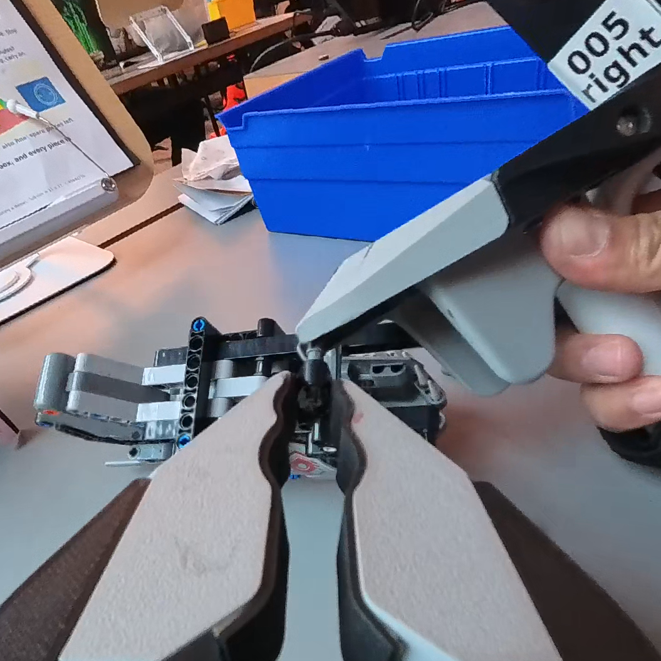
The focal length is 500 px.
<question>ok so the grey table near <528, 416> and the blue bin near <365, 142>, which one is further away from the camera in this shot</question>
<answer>The blue bin, it's more distant.</answer>
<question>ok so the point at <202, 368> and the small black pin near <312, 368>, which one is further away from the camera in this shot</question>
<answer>The point at <202, 368>, it's more distant.</answer>
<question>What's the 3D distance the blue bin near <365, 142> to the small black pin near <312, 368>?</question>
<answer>About 28.0 centimetres, straight-line.</answer>
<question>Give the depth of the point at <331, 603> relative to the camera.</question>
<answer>17.6 centimetres or so.</answer>
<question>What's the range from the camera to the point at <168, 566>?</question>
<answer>The camera is 7.1 centimetres from the point at <168, 566>.</answer>
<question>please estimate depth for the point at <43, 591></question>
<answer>I'd say 6.6 centimetres.</answer>
